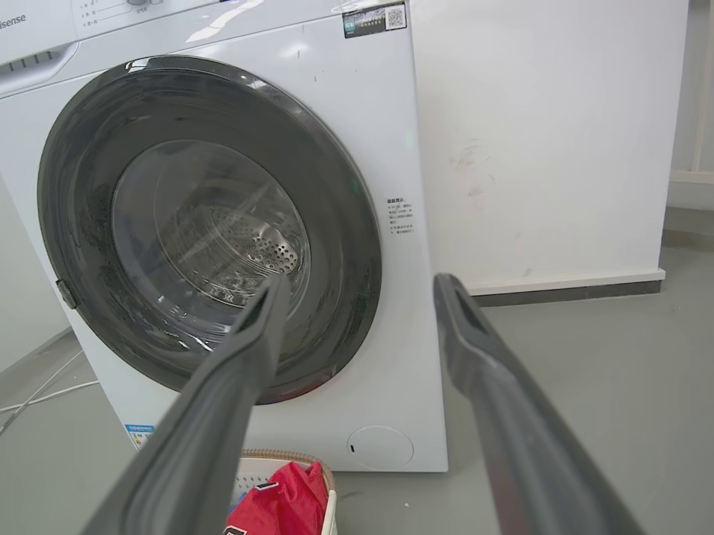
How far apart, point to point, are the surface at x=143, y=261 and the surface at x=492, y=288 in inches? Leave out the unit.
37.0
Is the distance from the camera to the surface at x=492, y=288 smaller than the distance from the camera to the surface at x=346, y=400?
No
Under 20 inches from the camera, the surface at x=699, y=74?
No
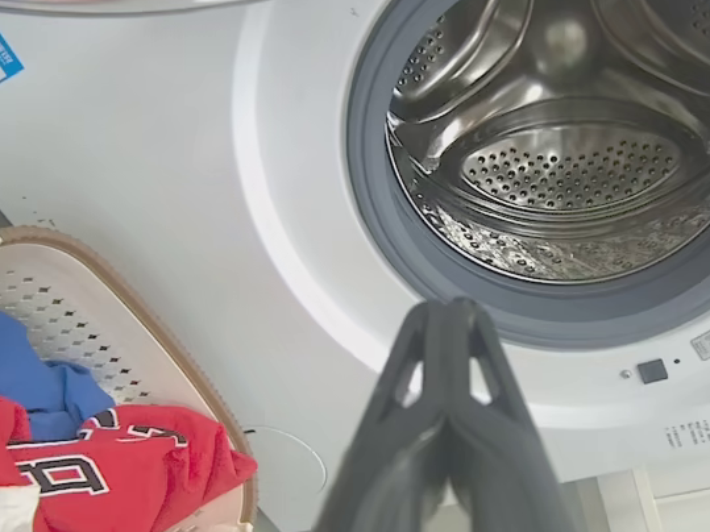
How far apart, point to point, are the surface at x=261, y=472 and the surface at x=356, y=11 in inches? Leave out the unit.
19.2
Is the distance from the camera to the surface at x=83, y=140 smaller than the distance from the camera to the surface at x=448, y=121?
Yes
Under 60 inches from the camera, the surface at x=261, y=472?
Yes
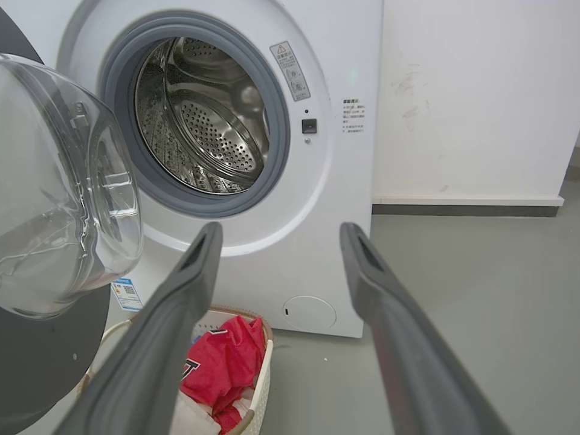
How far apart, point to point, are the surface at x=472, y=272 and the surface at x=193, y=83 in inches? Leave out the unit.
37.4
Is the distance from the camera to the surface at x=472, y=272 smaller than the distance from the camera to the surface at x=319, y=157?
No
Under 40 inches from the camera, the surface at x=535, y=346?
Yes
